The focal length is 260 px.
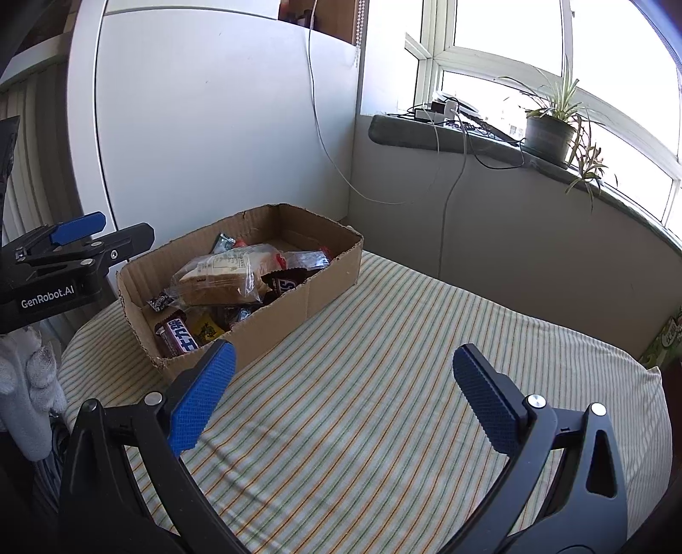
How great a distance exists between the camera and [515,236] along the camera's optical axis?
1.758 feet

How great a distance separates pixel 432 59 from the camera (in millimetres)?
937

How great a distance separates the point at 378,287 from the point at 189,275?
21.7cm

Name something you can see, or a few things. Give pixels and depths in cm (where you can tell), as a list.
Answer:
- blue label [177,336]: 20.0 cm
- green packet [667,336]
- striped tablecloth [405,383]: 21.7 cm
- cardboard box [323,287]: 26.3 cm
- potted plant [550,132]
- white panel [212,127]: 31.8 cm

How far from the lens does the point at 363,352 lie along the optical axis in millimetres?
245

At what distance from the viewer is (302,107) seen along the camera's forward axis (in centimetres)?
45.7

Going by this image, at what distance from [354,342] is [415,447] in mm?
120

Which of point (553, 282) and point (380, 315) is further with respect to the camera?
point (553, 282)

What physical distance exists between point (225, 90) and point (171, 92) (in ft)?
0.31

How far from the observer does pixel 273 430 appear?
17.0cm

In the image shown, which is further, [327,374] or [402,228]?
[402,228]

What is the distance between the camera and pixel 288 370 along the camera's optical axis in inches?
8.69

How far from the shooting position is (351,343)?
9.96 inches

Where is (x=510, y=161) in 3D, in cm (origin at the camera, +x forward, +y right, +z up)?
(46.9, 38.2, 24.3)

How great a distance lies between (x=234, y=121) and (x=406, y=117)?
537 millimetres

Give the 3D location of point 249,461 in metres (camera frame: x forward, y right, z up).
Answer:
(0.145, -0.067, -0.141)

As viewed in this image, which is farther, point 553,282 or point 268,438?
point 553,282

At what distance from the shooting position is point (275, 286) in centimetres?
23.1
